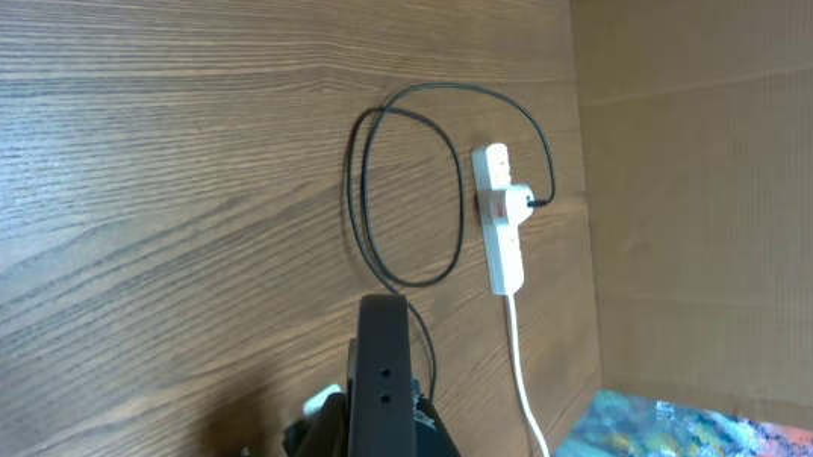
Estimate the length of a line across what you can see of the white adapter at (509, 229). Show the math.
Real span ≈ 20.4 cm
Edge pixels: (498, 145), (517, 289)
Span in pixels = √((517 − 498)² + (289 − 145)²) = 145 px
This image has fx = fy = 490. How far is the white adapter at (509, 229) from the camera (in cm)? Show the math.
Depth = focal length × real span ÷ span in pixels = 490 × 20.4 ÷ 145 = 68.9 cm
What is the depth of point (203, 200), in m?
0.374
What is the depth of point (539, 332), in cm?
81.5
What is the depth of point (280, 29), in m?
0.428
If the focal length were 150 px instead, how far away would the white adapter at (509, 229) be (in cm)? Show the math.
Depth = focal length × real span ÷ span in pixels = 150 × 20.4 ÷ 145 = 21.1 cm
